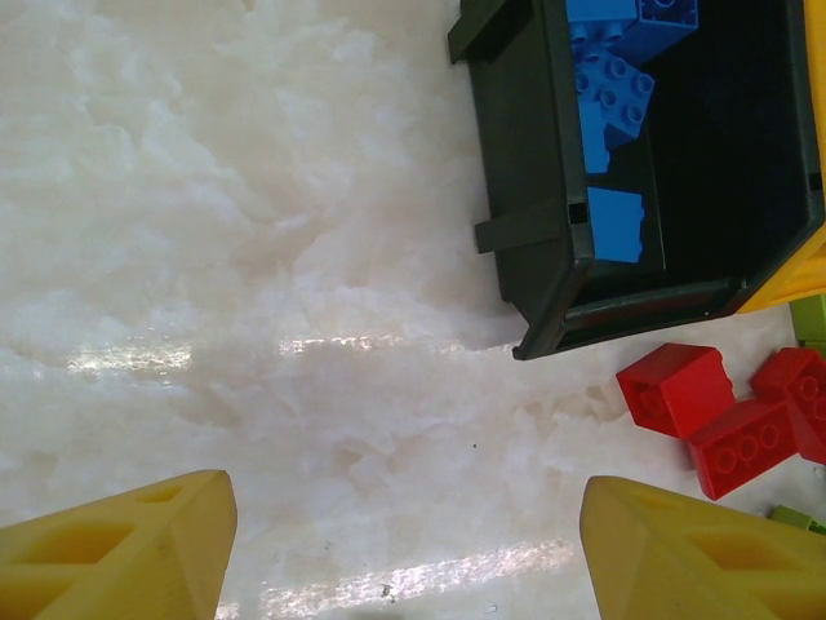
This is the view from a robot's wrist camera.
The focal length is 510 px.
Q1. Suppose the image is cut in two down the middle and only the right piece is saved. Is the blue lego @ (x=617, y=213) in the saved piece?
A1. Yes

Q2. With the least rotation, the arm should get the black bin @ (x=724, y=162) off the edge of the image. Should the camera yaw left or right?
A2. Left

